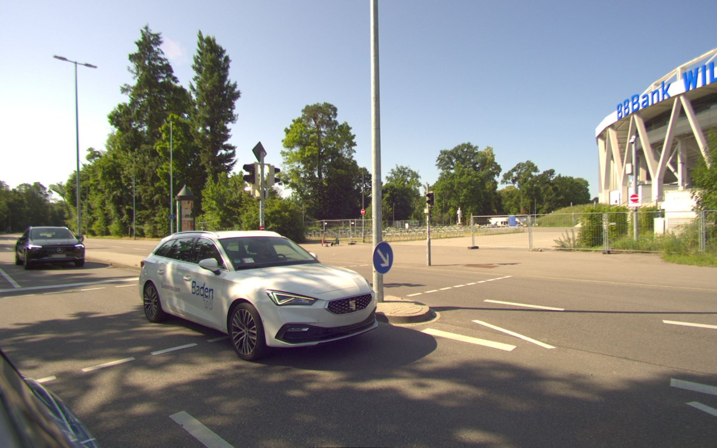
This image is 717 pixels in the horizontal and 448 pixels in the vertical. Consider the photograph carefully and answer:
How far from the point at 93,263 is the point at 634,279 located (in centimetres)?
2071

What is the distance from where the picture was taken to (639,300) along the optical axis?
25.8 ft

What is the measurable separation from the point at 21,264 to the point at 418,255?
1745cm

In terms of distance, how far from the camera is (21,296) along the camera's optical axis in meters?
8.10

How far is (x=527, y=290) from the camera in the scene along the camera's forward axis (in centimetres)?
911

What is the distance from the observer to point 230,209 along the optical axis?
35.5 metres

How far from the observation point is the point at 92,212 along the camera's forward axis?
3087 inches

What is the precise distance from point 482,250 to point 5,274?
2145cm

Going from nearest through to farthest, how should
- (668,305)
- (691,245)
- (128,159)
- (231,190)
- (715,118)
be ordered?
(668,305), (691,245), (231,190), (128,159), (715,118)

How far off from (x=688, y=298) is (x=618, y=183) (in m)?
81.8

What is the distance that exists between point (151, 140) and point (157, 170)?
7317 millimetres

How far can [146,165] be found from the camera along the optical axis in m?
52.0

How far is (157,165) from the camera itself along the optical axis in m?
49.2

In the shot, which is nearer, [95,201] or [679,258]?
[679,258]

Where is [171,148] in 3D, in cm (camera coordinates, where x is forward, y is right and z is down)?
(4748, -2317, -927)

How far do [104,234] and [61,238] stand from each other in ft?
223

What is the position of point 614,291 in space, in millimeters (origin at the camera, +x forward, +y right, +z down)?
(9130, 6411, 1643)

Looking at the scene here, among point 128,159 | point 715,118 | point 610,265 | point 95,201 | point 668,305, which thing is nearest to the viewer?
point 668,305

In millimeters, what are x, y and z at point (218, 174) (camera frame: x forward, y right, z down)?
(46824, -16944, -5959)

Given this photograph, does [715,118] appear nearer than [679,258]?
No

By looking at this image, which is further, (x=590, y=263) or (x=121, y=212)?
(x=121, y=212)

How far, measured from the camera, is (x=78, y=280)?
34.9 feet

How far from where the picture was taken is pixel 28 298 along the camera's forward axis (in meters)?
7.79
